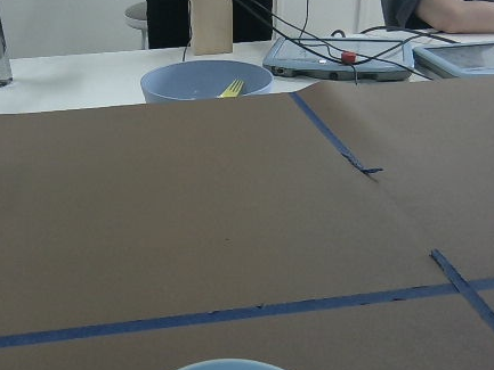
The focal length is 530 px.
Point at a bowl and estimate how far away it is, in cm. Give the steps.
Position in the image: (194, 80)
Opposite edges: (140, 84), (270, 74)
Apparent span = sqrt((270 - 140)**2 + (84 - 74)**2) = 130 px
Physical span ~ 19.6 cm
Distance from the camera = focal length * physical span / apparent span = 530 * 19.6 / 130 = 79.9 cm
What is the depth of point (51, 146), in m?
0.57
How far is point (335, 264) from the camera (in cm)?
37.5
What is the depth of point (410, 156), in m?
0.52
